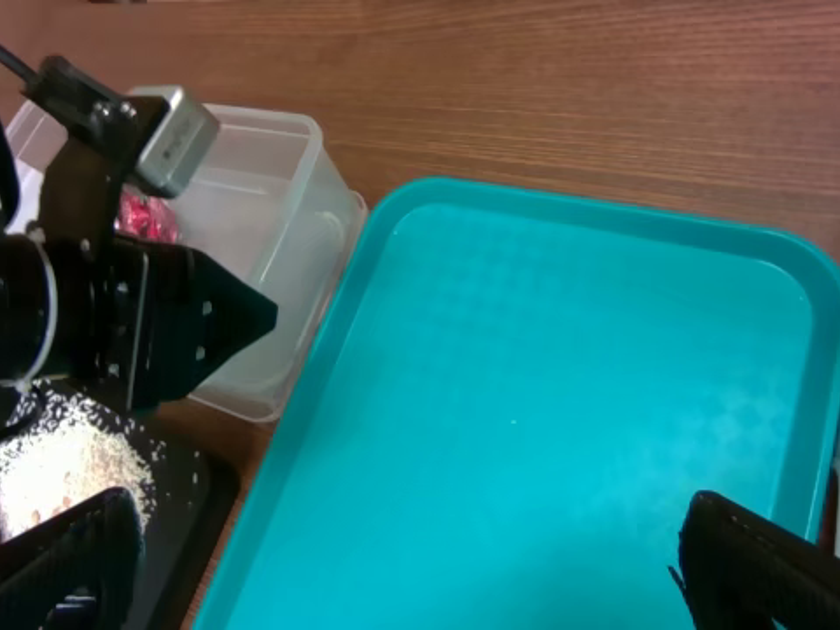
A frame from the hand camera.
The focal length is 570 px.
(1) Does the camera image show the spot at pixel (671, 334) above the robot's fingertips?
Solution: yes
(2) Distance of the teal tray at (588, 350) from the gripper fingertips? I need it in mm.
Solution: 276 mm
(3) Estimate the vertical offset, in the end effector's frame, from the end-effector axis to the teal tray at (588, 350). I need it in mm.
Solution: down: 94 mm
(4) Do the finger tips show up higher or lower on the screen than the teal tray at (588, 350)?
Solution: lower
